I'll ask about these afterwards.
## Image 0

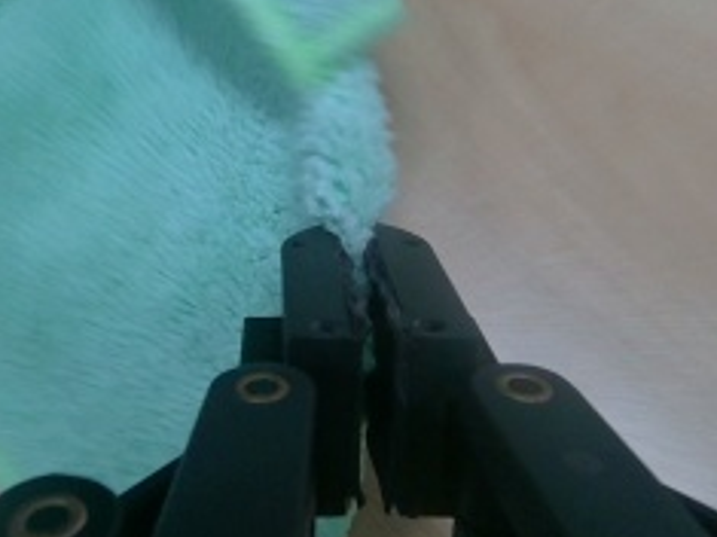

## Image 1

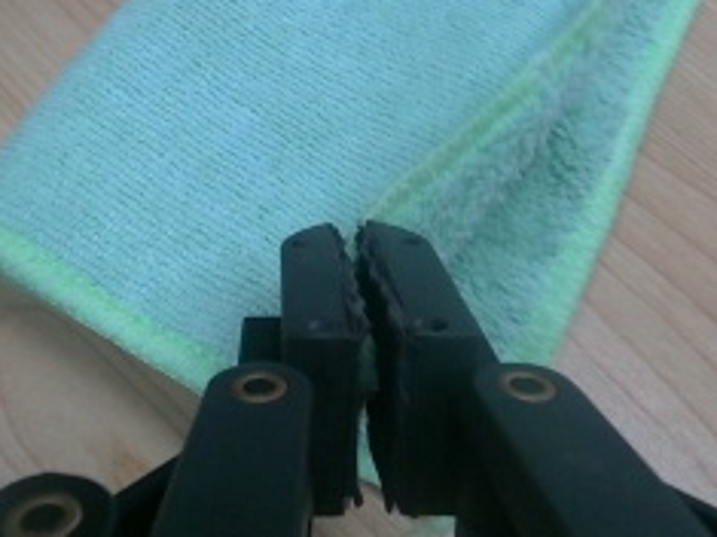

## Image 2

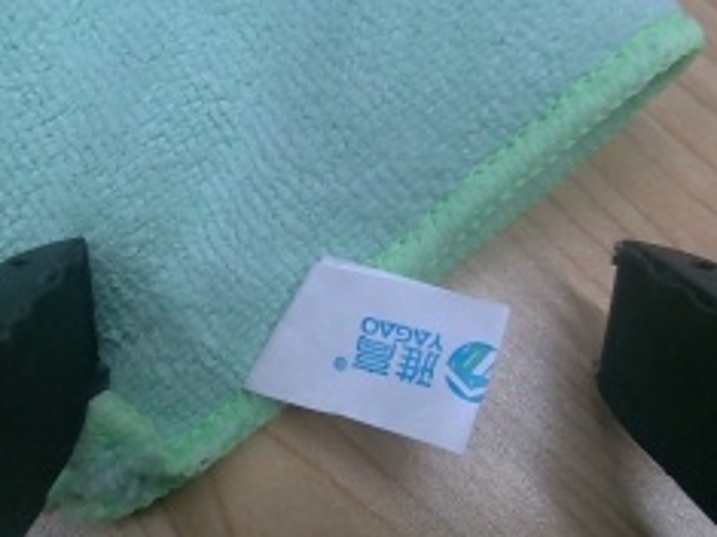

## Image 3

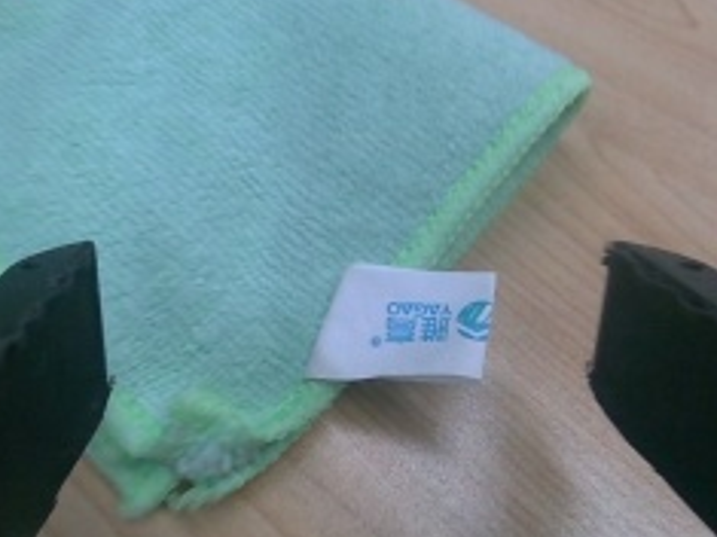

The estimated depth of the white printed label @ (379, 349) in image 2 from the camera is 94 mm.
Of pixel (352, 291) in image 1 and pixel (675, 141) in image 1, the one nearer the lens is pixel (352, 291) in image 1.
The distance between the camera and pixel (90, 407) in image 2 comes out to 85 mm.
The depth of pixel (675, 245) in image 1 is 153 mm.
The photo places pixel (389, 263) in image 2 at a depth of 89 mm.
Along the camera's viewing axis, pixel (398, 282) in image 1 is 87 mm out.
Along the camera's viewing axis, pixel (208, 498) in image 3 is 121 mm out.
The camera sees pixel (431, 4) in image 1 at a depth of 174 mm.
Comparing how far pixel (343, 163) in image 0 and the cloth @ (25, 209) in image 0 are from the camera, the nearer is pixel (343, 163) in image 0.
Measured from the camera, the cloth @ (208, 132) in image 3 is 139 mm away.
